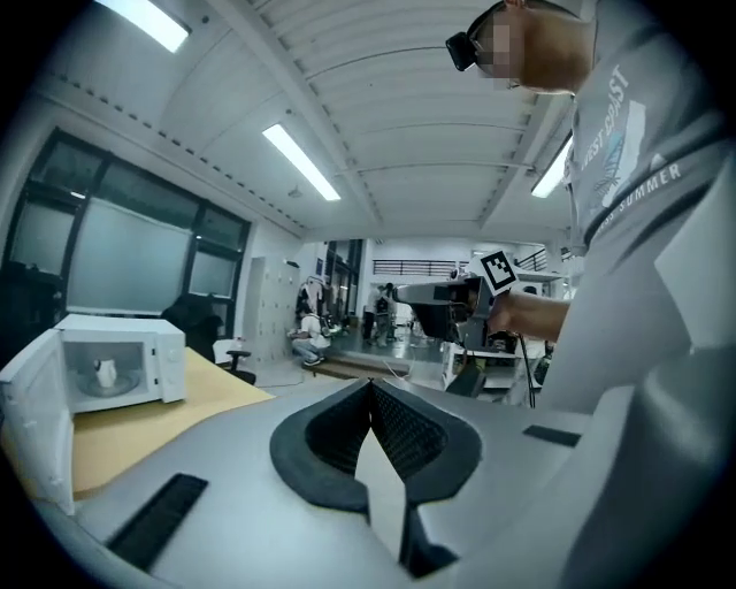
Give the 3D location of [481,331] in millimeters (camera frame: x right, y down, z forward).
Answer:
(172, 59, 239)

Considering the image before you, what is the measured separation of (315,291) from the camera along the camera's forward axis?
4.153m

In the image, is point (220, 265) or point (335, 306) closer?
point (220, 265)

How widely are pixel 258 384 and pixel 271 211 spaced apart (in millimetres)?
3062

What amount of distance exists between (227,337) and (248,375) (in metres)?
2.020

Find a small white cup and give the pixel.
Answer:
[107, 374]

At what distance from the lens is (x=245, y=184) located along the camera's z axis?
7.154ft

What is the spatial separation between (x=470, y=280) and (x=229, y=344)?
11.615 feet

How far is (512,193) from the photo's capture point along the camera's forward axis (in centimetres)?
191.1

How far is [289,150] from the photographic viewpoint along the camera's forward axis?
126.7 centimetres

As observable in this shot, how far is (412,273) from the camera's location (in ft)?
17.092

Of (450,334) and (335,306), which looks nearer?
(450,334)

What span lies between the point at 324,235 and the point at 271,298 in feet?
6.249

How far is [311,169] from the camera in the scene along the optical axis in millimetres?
1561

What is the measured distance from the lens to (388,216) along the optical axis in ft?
10.432

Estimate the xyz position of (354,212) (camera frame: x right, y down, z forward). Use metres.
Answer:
(-0.289, -1.557, 3.111)

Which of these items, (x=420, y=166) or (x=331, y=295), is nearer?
(x=420, y=166)

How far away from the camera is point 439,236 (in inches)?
124.72
